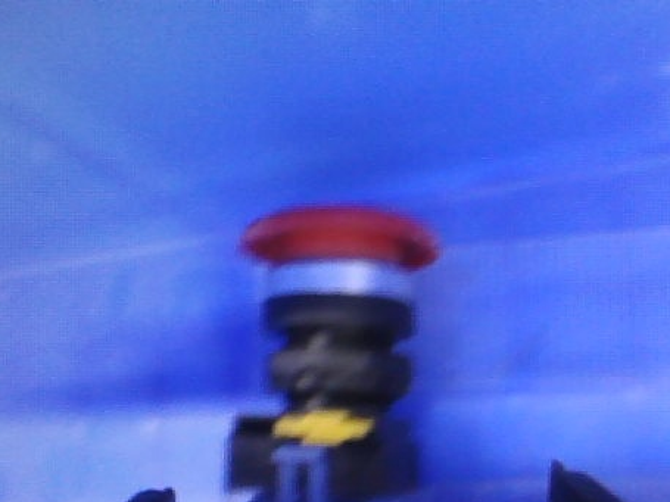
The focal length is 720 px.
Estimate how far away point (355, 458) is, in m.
0.123
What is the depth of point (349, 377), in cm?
12.6
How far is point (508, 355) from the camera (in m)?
0.149
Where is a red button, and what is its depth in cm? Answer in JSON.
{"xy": [314, 231], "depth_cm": 13.0}
